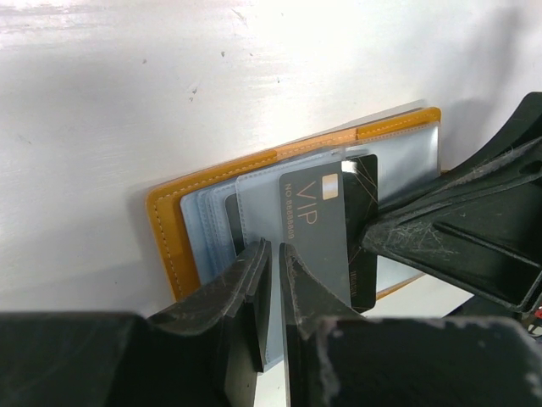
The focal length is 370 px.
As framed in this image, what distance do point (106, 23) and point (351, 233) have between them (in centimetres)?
13.1

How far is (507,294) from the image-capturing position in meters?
0.167

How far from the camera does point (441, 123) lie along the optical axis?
21.5cm

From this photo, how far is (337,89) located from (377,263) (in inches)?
3.76

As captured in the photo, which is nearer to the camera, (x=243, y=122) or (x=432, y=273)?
(x=243, y=122)

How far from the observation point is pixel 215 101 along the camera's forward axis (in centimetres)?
13.7

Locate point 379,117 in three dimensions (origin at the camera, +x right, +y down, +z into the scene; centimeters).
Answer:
(5.6, -4.4, 18.6)

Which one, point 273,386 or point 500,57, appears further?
point 500,57

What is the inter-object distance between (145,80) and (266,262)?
0.075m

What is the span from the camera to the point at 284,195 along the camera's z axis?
0.505ft

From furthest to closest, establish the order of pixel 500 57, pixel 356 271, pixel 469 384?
1. pixel 500 57
2. pixel 356 271
3. pixel 469 384

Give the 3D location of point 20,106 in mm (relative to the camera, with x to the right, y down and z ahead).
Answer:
(-71, -28, 107)

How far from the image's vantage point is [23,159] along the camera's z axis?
0.111 metres

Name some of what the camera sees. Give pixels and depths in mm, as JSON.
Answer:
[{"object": "card holder", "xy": [172, 229], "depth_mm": 137}]

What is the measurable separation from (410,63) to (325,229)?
98 mm

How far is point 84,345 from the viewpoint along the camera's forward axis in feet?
0.106

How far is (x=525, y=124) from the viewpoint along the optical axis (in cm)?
17.7

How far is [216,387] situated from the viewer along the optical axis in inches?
2.52
